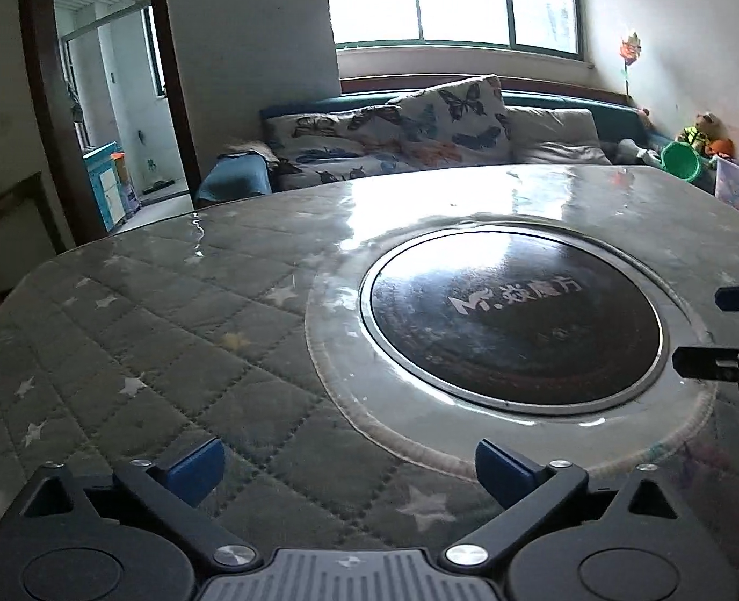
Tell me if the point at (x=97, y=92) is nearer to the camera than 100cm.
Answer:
Nope.
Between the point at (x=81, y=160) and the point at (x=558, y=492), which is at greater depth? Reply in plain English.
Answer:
Farther: the point at (x=81, y=160)
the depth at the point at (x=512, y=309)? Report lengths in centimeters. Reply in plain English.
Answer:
Looks like 27.2cm.
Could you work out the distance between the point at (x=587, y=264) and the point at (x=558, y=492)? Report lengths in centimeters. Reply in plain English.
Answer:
Just about 30.4cm.
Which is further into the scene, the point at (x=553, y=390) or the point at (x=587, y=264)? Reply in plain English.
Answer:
Looks like the point at (x=587, y=264).
